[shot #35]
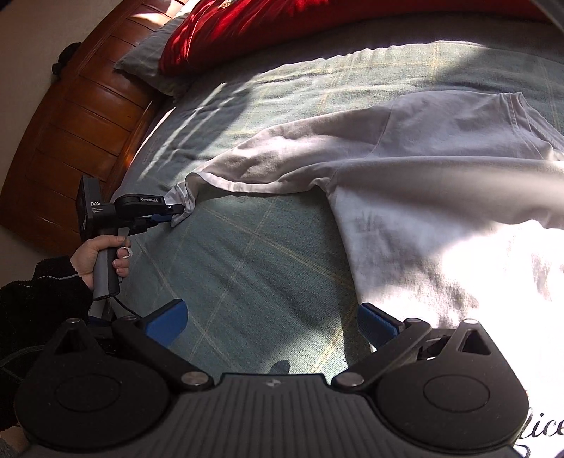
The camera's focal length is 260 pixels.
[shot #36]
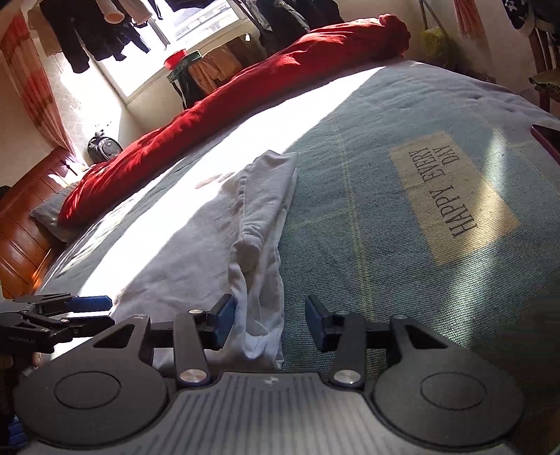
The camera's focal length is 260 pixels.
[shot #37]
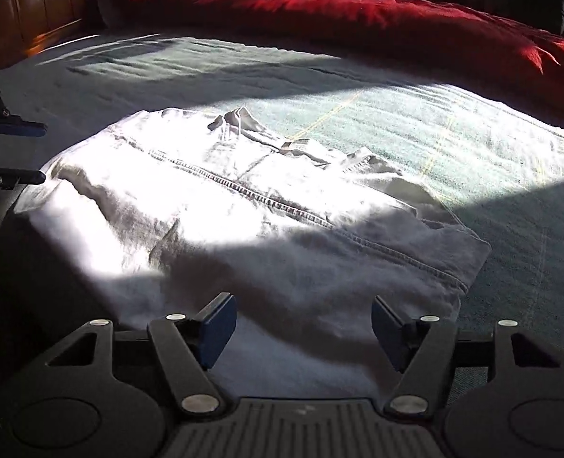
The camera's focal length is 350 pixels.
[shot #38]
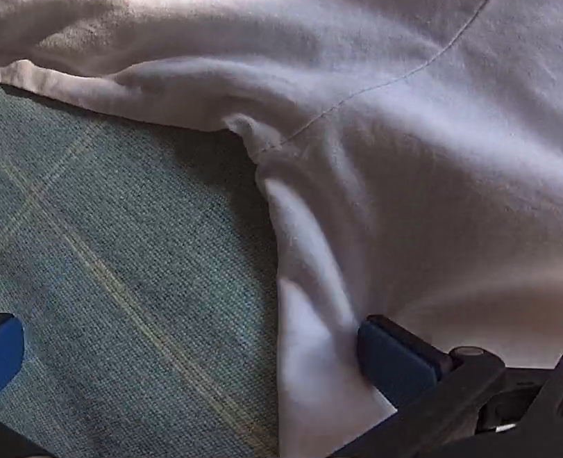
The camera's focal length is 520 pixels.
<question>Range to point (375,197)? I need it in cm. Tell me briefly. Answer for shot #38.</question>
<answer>The camera sees point (375,197) at a depth of 16.0 cm.</answer>
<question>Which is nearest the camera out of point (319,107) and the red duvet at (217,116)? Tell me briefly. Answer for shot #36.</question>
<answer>Depth-wise, of point (319,107) and the red duvet at (217,116), the nearer is point (319,107).</answer>
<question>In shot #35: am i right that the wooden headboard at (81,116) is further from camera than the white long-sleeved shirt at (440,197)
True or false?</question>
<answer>True.</answer>
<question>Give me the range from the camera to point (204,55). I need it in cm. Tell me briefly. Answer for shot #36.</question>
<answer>Point (204,55) sits 146.1 cm from the camera.</answer>
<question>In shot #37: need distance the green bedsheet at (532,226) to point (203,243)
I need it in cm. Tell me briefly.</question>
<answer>Measured point to point, the green bedsheet at (532,226) and point (203,243) are 32.6 cm apart.</answer>
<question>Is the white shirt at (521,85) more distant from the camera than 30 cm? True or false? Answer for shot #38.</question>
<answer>False.</answer>
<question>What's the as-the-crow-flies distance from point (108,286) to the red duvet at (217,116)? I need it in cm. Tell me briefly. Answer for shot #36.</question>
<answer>The real-world distance between point (108,286) and the red duvet at (217,116) is approximately 58.7 cm.</answer>
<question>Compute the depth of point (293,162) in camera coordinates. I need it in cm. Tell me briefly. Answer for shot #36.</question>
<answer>The z-distance from the camera to point (293,162) is 27.0 cm.</answer>
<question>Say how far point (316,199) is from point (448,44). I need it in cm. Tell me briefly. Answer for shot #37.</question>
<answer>The straight-line distance between point (316,199) and point (448,44) is 54.6 cm.</answer>
